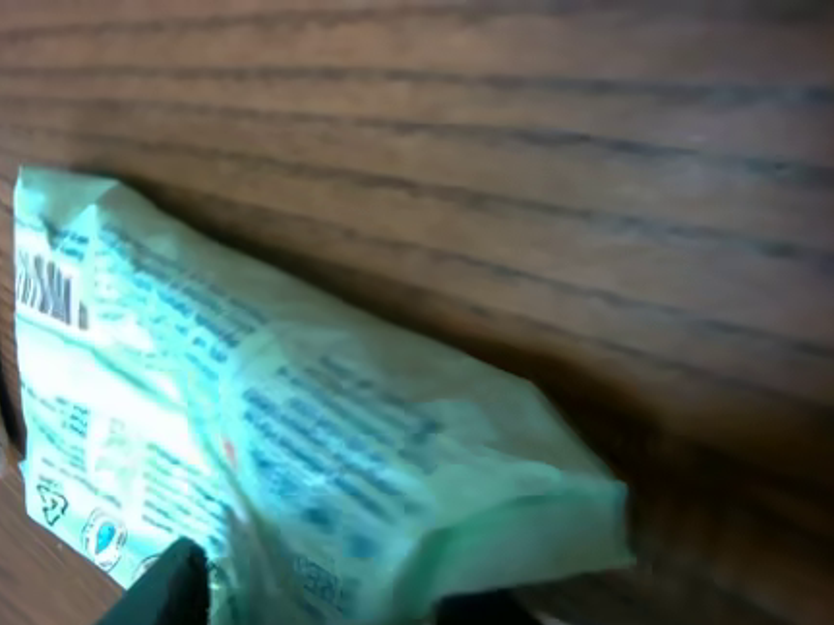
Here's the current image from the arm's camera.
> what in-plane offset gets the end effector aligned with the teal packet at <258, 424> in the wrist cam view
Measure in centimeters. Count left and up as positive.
(1.0, 2.7)
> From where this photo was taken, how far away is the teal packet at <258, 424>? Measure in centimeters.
8.2
